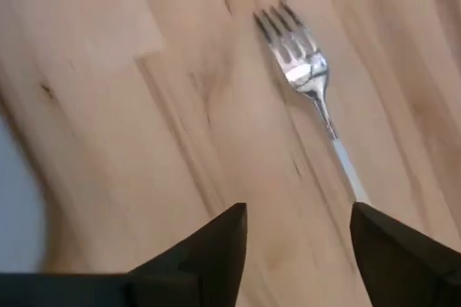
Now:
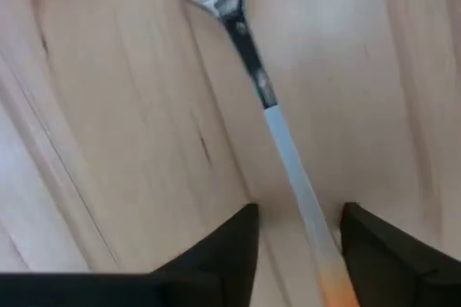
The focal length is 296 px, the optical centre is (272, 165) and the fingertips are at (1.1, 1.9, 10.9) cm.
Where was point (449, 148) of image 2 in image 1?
[417, 153]
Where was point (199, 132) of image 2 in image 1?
[293, 160]
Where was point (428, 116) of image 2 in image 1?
[404, 138]
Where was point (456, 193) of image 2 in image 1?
[426, 176]
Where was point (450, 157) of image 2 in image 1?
[419, 158]
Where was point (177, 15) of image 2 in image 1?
[279, 101]
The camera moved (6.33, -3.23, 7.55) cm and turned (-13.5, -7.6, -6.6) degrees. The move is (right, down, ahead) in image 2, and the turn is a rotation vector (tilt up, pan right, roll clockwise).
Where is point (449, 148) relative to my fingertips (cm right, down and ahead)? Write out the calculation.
Same point in image 1: (417, 153)
Lens distortion: small
With the camera's turn undone = (417, 153) rotated by (13.5, 7.6, 6.6) degrees = (480, 99)
Disparity in y = 99 - 148 = -49 px
Pixels from centre = 99 - 165 = -66 px
Depth = (focal length * move down - pixels from centre * move ahead) / disparity = (296 * (-3.23) - (-66) * 7.55) / (-49) = (-956.08 - (-498.3)) / (-49) = -457.78 / (-49) = 9.3 cm
Right of the camera = (x - centre x) * depth / focal length = (449 - 272) * 9.3 / 296 = 5.6 cm
Down from the camera = (y - centre y) * depth / focal length = (148 - 165) * 9.3 / 296 = -0.5 cm
From the fingertips = (right, down, depth) - fingertips = (5.6, -0.5, 9.3) - (1.1, 1.9, 10.9) = (4.5, -2.4, -1.6) cm
Between the fingers? no
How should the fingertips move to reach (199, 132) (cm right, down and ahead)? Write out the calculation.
Same point in image 1: (293, 160)
Lens distortion: small
With the camera's turn undone = (293, 160) rotated by (13.5, 7.6, 6.6) degrees = (339, 93)
Disparity in x = 339 - 199 = 140 px
Pixels from centre = 339 - 272 = 67 px
Depth = (focal length * move right - pixels from centre * move ahead) / disparity = (296 * 6.33 - 67 * 7.55) / 140 = (1873.68 - 505.85) / 140 = 1367.83 / 140 = 9.8 cm
Right of the camera = (x - centre x) * depth / focal length = (199 - 272) * 9.8 / 296 = -2.4 cm
Down from the camera = (y - centre y) * depth / focal length = (132 - 165) * 9.8 / 296 = -1.1 cm
From the fingertips = (right, down, depth) - fingertips = (-2.4, -1.1, 9.8) - (1.1, 1.9, 10.9) = (-3.5, -3.0, -1.1) cm
Between the fingers? no
